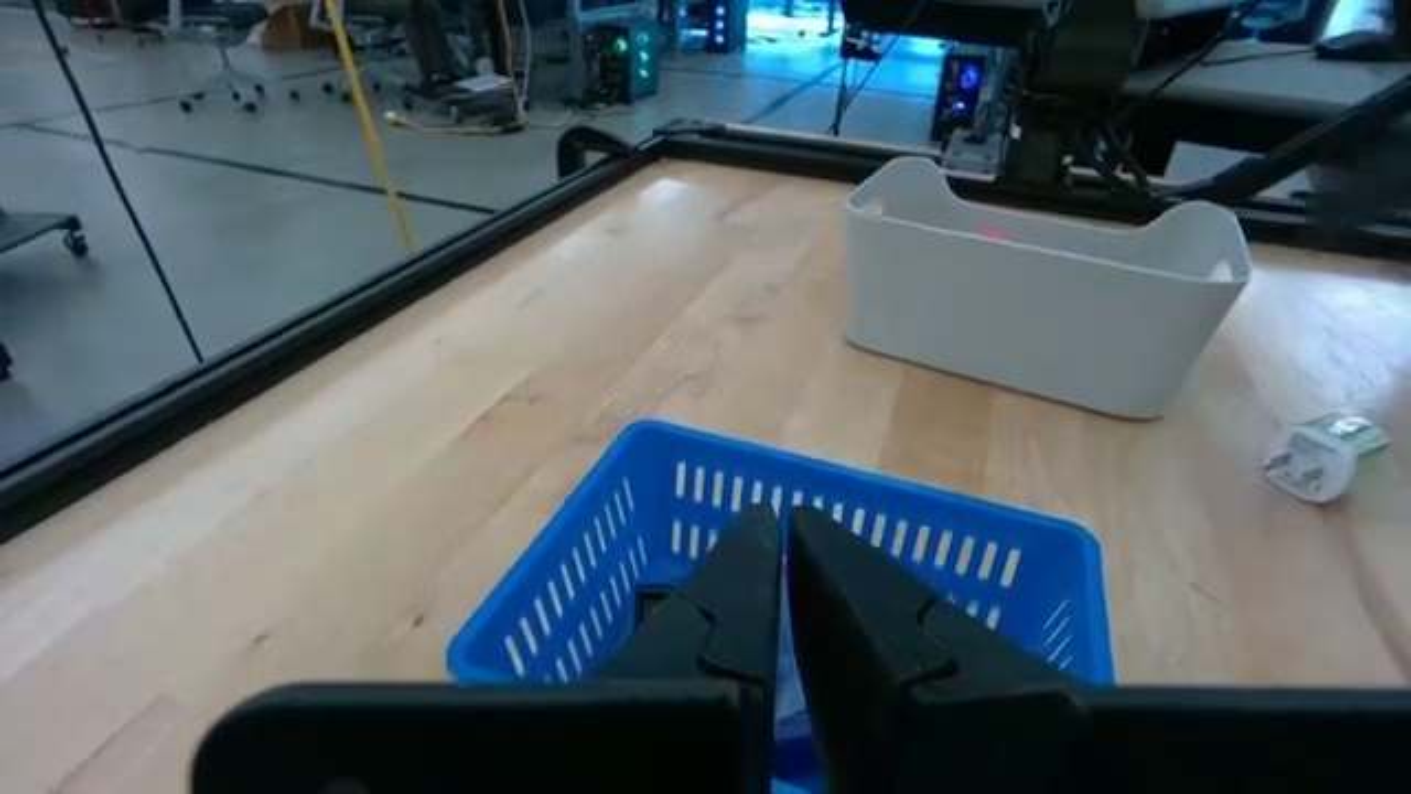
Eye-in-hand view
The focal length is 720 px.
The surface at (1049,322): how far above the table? about 1.9 in
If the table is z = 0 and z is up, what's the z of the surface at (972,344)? about 1.0 in
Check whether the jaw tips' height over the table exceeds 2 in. yes
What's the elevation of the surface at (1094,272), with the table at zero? about 3.1 in
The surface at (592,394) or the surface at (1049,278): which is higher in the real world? the surface at (1049,278)
